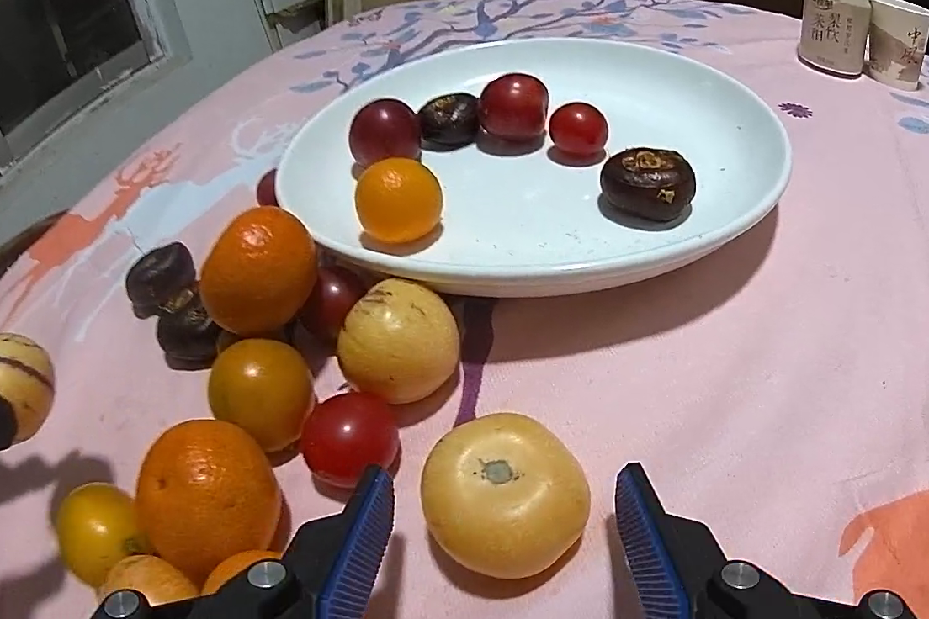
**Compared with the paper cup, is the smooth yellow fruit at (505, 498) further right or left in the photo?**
left

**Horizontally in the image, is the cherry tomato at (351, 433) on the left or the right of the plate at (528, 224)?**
left

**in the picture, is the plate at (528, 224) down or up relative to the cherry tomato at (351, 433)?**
up

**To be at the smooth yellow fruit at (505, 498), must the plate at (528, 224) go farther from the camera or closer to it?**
closer

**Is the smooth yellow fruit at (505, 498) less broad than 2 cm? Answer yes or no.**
No.

